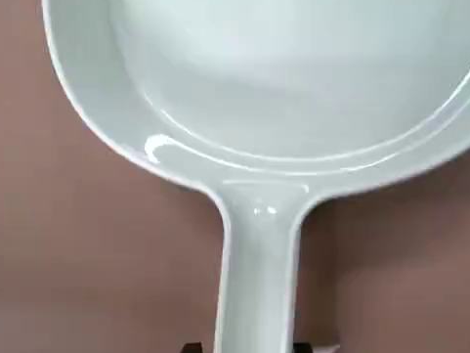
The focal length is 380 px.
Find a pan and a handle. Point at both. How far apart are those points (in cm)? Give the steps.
Pan: pixel (277, 102), depth ~ 20.6 cm
Handle: pixel (264, 214), depth ~ 15.8 cm
Difference across the image ~ 6.3 cm
Depth difference = 20.6 - 15.8 = 4.8 cm
Straight-line distance = sqrt(difference across the image**2 + depth difference**2) = sqrt(6.3**2 + 4.8**2) = 7.9 cm
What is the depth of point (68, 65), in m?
0.173
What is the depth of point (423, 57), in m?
0.188
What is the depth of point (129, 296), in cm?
23.9
